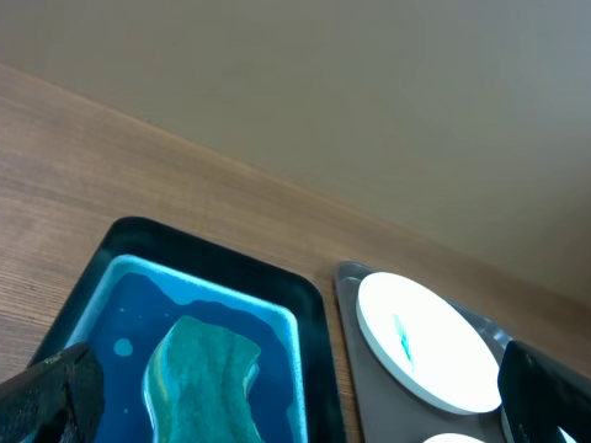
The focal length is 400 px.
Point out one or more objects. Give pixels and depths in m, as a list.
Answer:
- sponge [208,382]: 0.246 m

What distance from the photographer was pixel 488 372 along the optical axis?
1.442ft

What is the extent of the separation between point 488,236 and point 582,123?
24.8cm

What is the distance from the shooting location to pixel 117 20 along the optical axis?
0.500 metres

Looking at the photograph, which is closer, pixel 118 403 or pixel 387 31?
pixel 118 403

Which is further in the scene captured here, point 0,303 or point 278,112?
point 278,112

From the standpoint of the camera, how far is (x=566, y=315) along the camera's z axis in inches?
30.81

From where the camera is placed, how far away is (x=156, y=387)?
0.783 ft

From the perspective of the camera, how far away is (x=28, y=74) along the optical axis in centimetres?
51.2

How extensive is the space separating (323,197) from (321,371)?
0.390 meters

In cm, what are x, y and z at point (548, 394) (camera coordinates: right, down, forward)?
(4.8, 3.3, 7.5)

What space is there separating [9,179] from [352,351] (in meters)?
0.346

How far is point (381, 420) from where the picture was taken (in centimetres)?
33.0

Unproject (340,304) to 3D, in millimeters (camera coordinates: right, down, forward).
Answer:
(48, 89, 429)

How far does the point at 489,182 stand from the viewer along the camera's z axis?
69.7 cm

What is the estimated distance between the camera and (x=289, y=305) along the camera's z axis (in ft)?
1.200

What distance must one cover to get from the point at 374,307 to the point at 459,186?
14.10 inches

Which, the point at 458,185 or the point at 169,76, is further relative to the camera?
the point at 458,185
